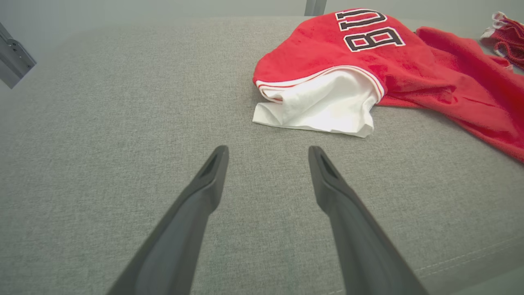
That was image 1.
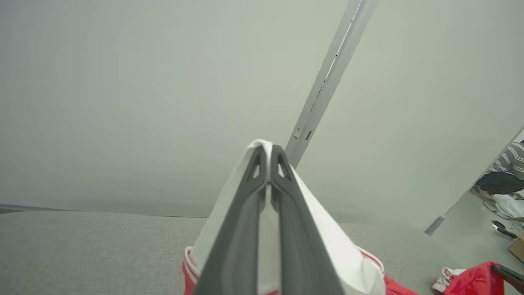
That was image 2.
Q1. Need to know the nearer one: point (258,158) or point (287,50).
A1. Looks like point (258,158).

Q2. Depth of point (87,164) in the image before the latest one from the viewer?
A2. I'd estimate 17.8 cm.

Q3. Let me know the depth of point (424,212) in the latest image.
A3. Roughly 108.3 cm.

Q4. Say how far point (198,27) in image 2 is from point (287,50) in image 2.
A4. I'd say 22.6 cm.

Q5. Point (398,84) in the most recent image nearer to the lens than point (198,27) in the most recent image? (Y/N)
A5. N.

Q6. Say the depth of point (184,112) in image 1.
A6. Somewhere near 21.7 cm.

